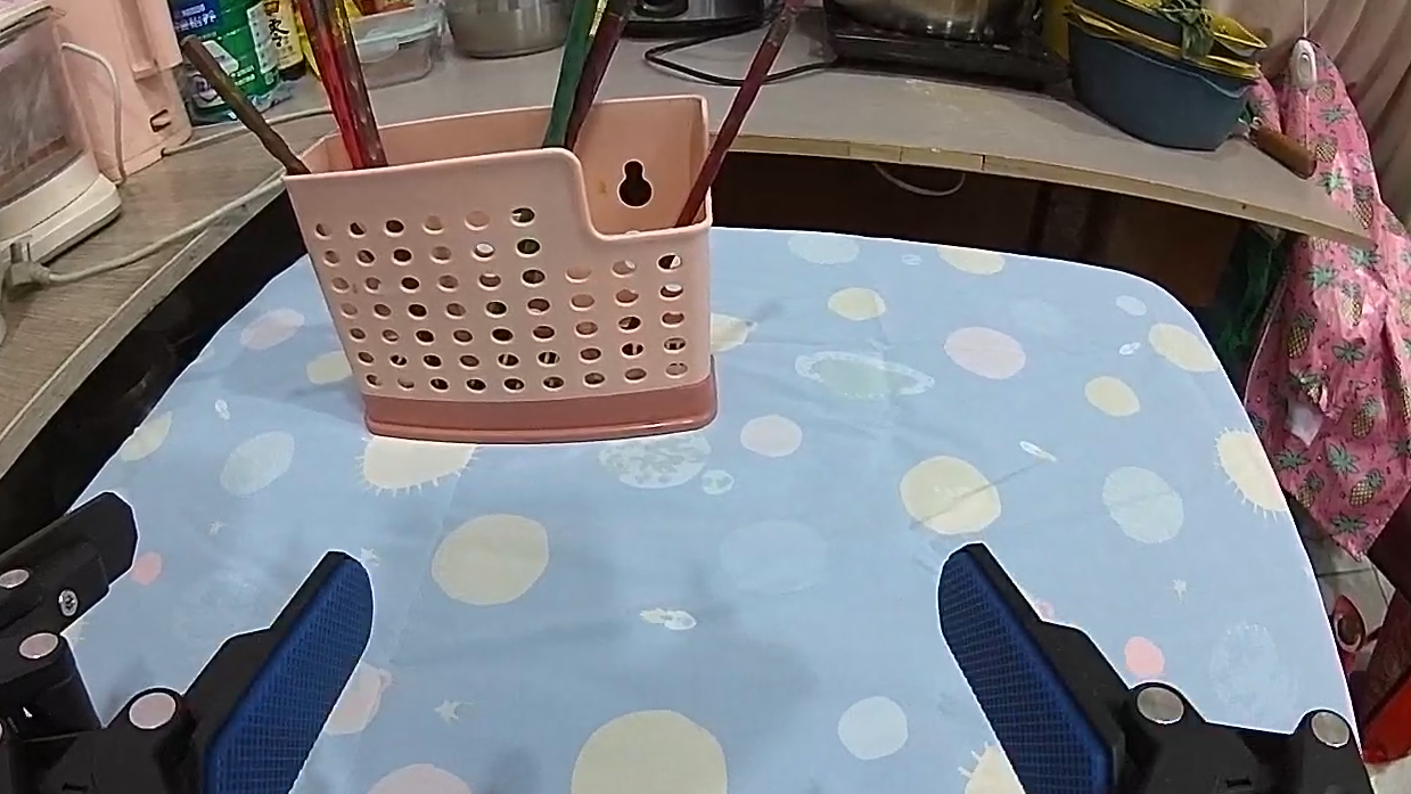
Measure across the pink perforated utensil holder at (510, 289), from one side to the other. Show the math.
Actual size ≈ 16.1 cm
Edge pixels: (492, 112), (521, 441)
Apparent size = √((521 - 492)² + (441 - 112)²) = 330 px
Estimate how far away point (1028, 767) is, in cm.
6.7
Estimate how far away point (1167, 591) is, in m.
0.239
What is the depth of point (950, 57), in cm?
67.0
